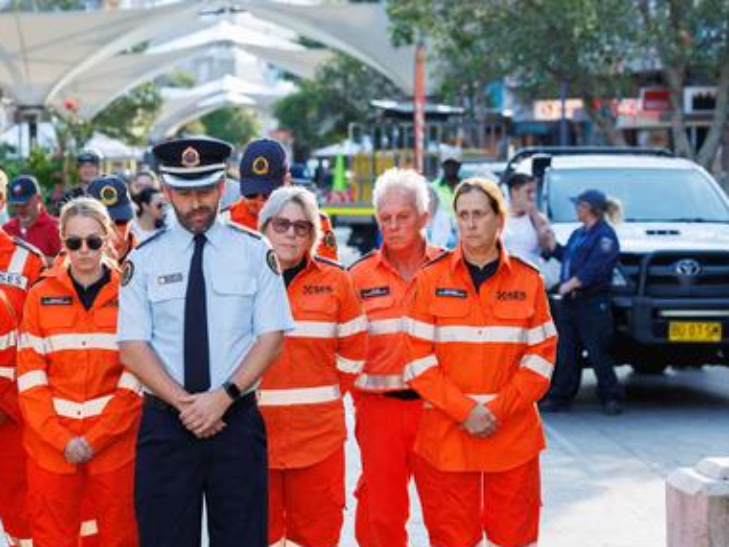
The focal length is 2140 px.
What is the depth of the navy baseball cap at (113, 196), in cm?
1039.8
